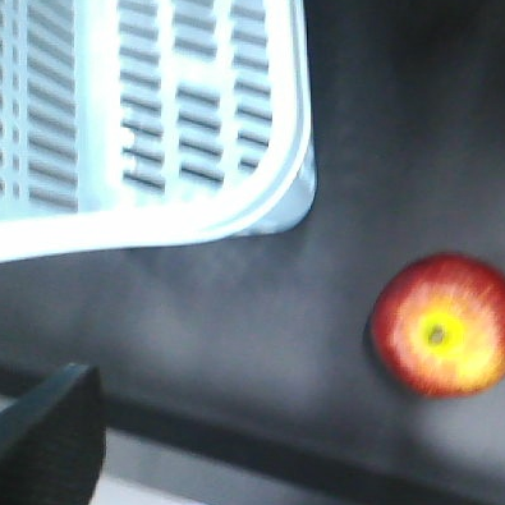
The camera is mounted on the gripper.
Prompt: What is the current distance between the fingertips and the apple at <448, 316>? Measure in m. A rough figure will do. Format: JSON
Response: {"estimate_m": 0.20}

